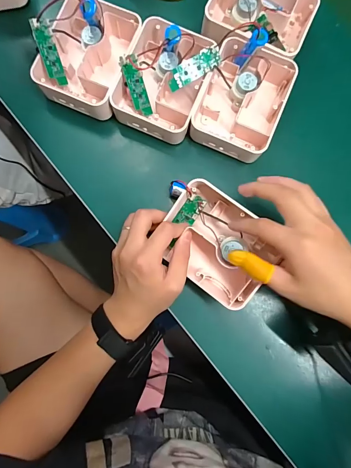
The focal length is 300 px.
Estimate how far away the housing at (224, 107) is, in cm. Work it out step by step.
Edge pixels: (264, 47), (219, 151)
Actual size ≈ 14.4 cm
Size in pixels = √((264 - 219)² + (151 - 47)²) = 113 px
Distance = focal length × actual size / size in pixels = 300 × 14.4 / 113 = 38.2 cm
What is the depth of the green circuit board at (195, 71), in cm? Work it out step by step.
Edge pixels: (168, 84), (219, 53)
Actual size ≈ 7.1 cm
Size in pixels = √((219 - 168)² + (84 - 53)²) = 60 px
Distance = focal length × actual size / size in pixels = 300 × 7.1 / 60 = 35.5 cm
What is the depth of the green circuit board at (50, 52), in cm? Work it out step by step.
Edge pixels: (39, 21), (59, 85)
Actual size ≈ 8.2 cm
Size in pixels = √((59 - 39)² + (85 - 21)²) = 67 px
Distance = focal length × actual size / size in pixels = 300 × 8.2 / 67 = 36.7 cm
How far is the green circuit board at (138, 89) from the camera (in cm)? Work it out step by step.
Edge pixels: (127, 55), (144, 116)
Actual size ≈ 7.8 cm
Size in pixels = √((144 - 127)² + (116 - 55)²) = 63 px
Distance = focal length × actual size / size in pixels = 300 × 7.8 / 63 = 37.1 cm
